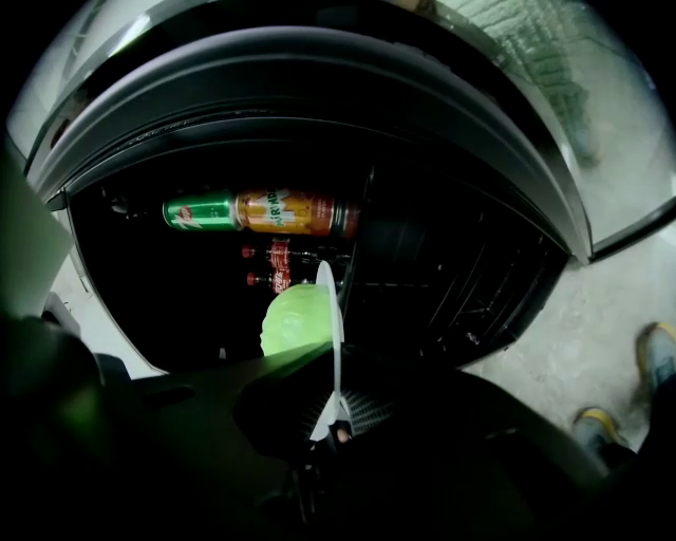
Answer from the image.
Prompt: Depth of the spot at 228,190 from the viewer? In inches, please. Roughly is fine. Leave out the unit.
Response: 6

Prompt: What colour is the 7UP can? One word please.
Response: Green

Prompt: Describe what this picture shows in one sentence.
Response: A wrist or gripper camera looks down into a dark, open bin holding drink cans, small cola bottles and a pale green rounded object, with someone's shoes visible on the floor to the right.

Prompt: Guess how far the spot at 290,211 is from the lens. In inches, please. Roughly is fine. Leave out the unit.
Response: 6

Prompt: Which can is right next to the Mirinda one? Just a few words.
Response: the 7UP can

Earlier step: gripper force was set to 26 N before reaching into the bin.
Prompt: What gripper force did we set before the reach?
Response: The gripper force was set to 26 N.

Prompt: Going by depth from the camera, is the spot at 274,240 the nearer one relative to the spot at 282,199?
Response: no

